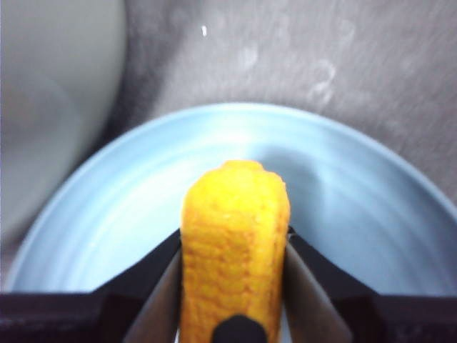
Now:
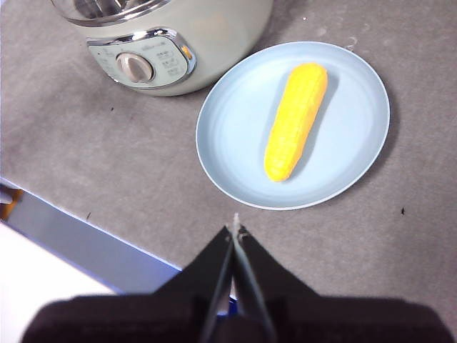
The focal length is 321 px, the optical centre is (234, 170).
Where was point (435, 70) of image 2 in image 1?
out of view
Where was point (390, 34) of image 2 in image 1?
[412, 41]
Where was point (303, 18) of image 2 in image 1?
[202, 29]
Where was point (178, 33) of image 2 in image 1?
out of view
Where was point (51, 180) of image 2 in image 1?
out of view
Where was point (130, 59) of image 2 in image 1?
out of view
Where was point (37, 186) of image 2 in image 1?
out of view
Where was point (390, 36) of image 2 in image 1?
[414, 47]
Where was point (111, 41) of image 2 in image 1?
out of view
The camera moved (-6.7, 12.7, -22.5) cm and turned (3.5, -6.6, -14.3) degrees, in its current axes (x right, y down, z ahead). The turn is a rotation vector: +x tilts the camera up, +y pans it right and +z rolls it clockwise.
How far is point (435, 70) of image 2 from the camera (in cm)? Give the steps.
In image 1: out of view, so can't triangulate
Depth by eye ≈ 33.1 cm
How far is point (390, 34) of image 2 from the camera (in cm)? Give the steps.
In image 1: (412, 41)
Lens distortion: small
With the camera's turn undone = (412, 41) rotated by (-3.5, 6.6, 14.3) degrees = (486, 109)
Shift in x = 486 − 390 = 96 px
Pixels from centre = 486 − 234 = 252 px
Depth = (focal length × move right − pixels from centre × move ahead) / shift = (321 × (-6.7) − 252 × (-22.5)) / 96 = (-2150.7 − (-5670)) / 96 = 3519.3 / 96 = 36.7 cm
